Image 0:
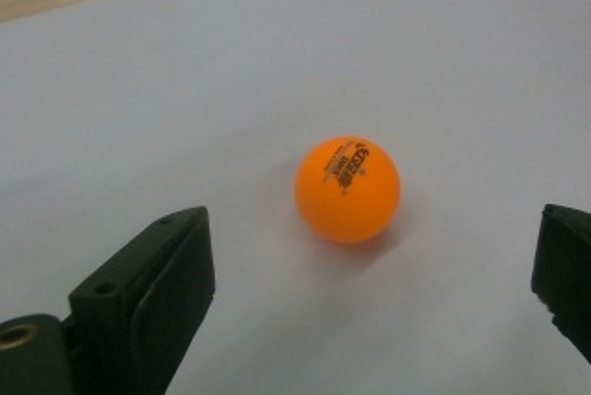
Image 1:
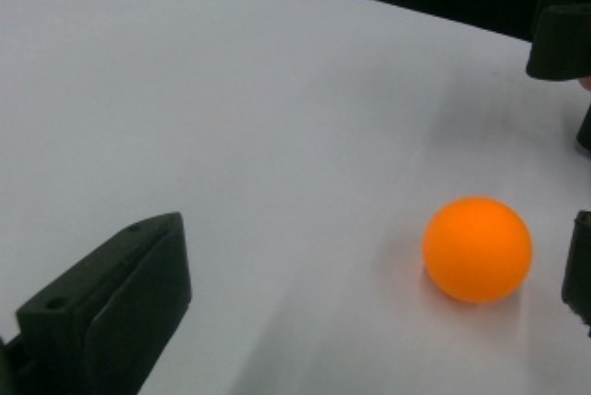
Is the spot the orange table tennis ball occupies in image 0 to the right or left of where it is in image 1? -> left
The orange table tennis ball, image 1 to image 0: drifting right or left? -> left
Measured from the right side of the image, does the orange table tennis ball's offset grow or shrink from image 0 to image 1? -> shrink
